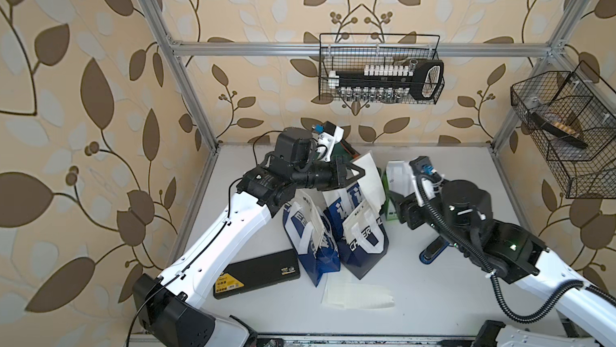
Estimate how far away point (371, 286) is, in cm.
86.4
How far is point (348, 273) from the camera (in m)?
0.886
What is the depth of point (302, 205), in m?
0.784
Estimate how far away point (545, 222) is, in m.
0.983
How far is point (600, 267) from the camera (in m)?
0.784
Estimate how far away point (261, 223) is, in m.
0.499
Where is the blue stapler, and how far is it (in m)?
(427, 256), 0.909 m
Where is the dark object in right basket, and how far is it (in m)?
(555, 132), 0.753 m
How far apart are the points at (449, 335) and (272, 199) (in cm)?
62.7
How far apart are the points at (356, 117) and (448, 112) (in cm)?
34.9
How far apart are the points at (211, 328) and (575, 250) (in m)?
0.978
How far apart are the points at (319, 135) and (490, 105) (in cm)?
77.9
